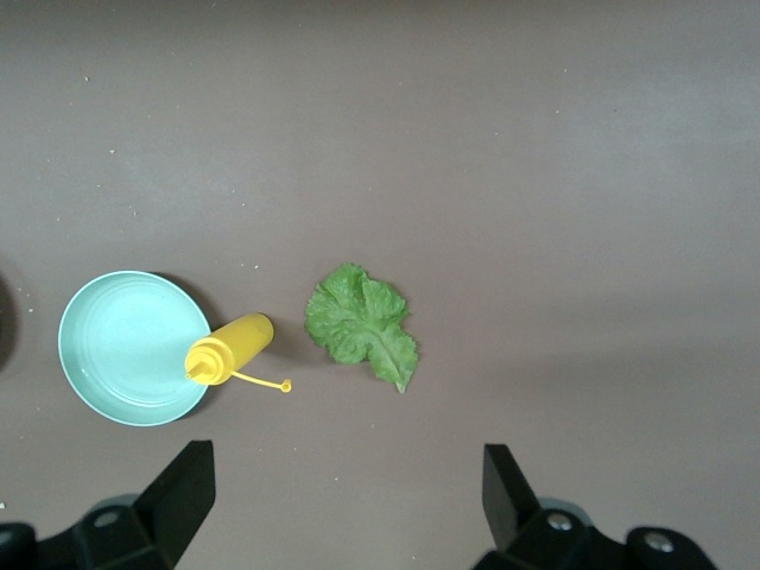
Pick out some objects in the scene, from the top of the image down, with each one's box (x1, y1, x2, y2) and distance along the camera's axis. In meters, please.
green lettuce leaf: [306, 264, 418, 393]; 0.557 m
turquoise plate: [58, 271, 210, 426]; 0.582 m
yellow squeeze bottle: [185, 314, 291, 393]; 0.428 m

